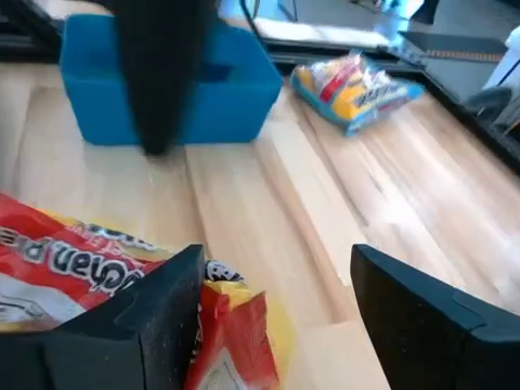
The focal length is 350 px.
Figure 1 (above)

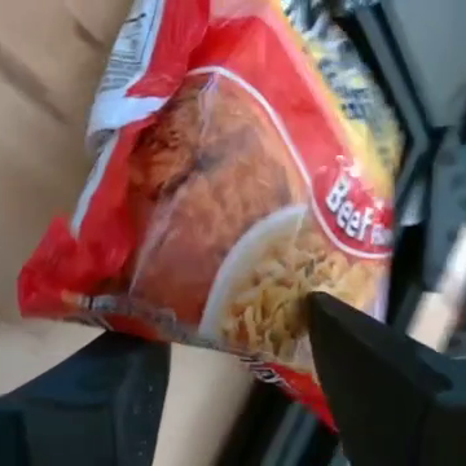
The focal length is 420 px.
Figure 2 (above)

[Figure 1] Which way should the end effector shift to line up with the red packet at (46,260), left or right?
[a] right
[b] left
b
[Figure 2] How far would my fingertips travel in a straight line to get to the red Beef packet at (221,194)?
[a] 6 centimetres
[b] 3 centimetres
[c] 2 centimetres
b
